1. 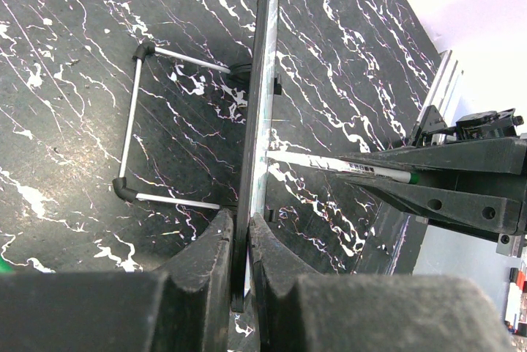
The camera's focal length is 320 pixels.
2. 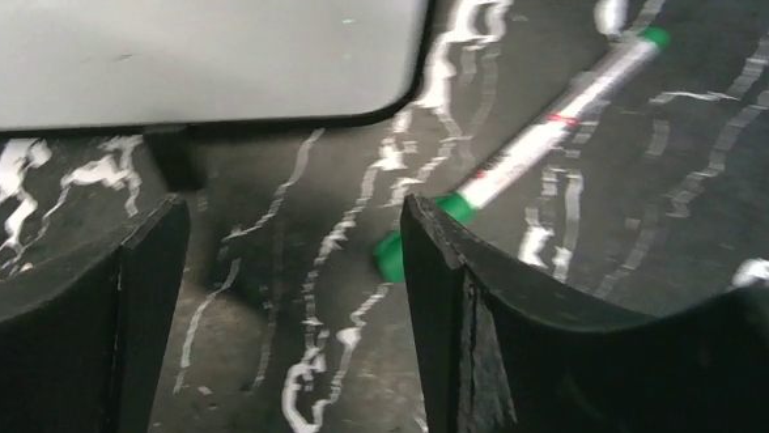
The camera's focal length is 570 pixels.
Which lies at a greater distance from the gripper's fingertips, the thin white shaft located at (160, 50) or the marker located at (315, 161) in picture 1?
The thin white shaft
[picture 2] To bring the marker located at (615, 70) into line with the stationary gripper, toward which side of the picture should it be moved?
Left
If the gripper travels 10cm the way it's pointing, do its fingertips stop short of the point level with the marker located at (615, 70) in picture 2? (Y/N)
N
